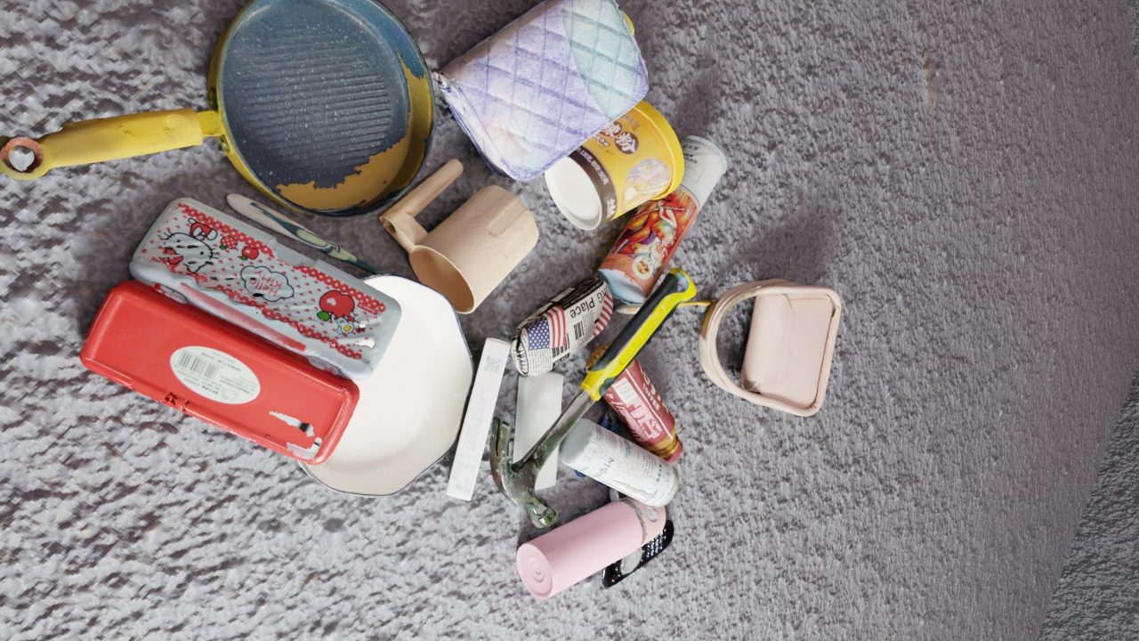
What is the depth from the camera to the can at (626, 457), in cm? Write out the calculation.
Opposite edges: (564, 437), (676, 493)
Physical size across the view ≈ 14.7 cm
Size in pixels = √((676 − 564)² + (493 − 437)²) = 125 px
Focal length ≈ 820 px
Distance from the camera = focal length × physical size ÷ size in pixels = 820 × 14.7 ÷ 125 = 96.4 cm
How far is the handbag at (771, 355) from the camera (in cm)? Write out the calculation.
Opposite edges: (700, 330), (832, 355)
Physical size across the view ≈ 19.0 cm
Size in pixels = √((832 − 700)² + (355 − 330)²) = 134 px
Distance from the camera = focal length × physical size ÷ size in pixels = 820 × 19.0 ÷ 134 = 116.3 cm
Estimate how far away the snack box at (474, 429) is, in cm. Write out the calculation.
Opposite edges: (499, 339), (458, 499)
Physical size across the view ≈ 16.7 cm
Size in pixels = √((499 − 458)² + (499 − 339)²) = 165 px
Distance from the camera = focal length × physical size ÷ size in pixels = 820 × 16.7 ÷ 165 = 83.0 cm
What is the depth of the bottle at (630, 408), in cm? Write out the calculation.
Opposite edges: (598, 346), (674, 461)
Physical size across the view ≈ 16.7 cm
Size in pixels = √((674 − 598)² + (461 − 346)²) = 138 px
Distance from the camera = focal length × physical size ÷ size in pixels = 820 × 16.7 ÷ 138 = 99.2 cm
